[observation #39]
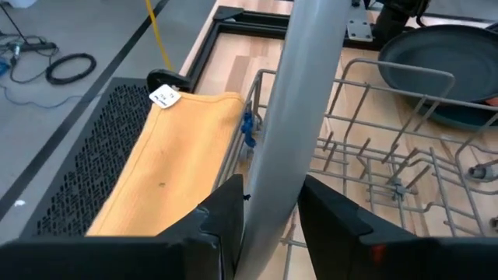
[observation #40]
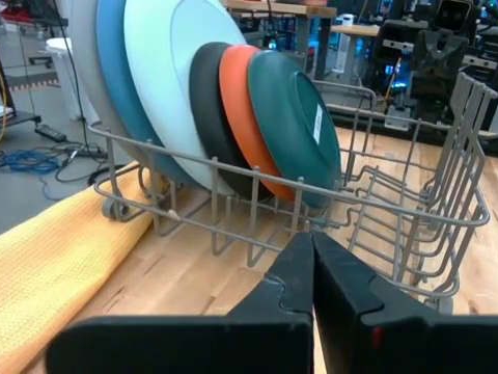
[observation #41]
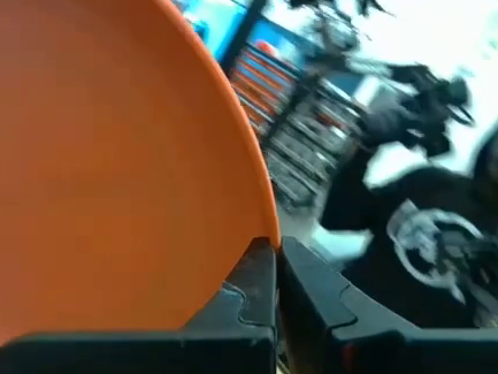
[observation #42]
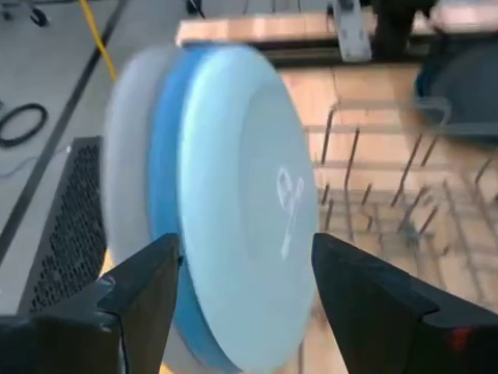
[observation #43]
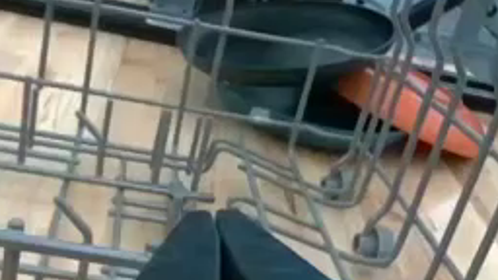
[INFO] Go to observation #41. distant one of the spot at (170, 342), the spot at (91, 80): The spot at (91, 80).
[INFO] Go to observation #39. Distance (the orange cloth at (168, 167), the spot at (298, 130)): 28.9 cm.
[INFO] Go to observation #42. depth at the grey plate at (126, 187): 16.3 cm.
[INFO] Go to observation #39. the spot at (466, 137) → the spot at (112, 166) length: 70.0 cm.
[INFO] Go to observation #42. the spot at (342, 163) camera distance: 49.5 cm.
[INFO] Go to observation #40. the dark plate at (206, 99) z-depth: 31.4 cm.
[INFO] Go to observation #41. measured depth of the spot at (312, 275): 7.8 cm.
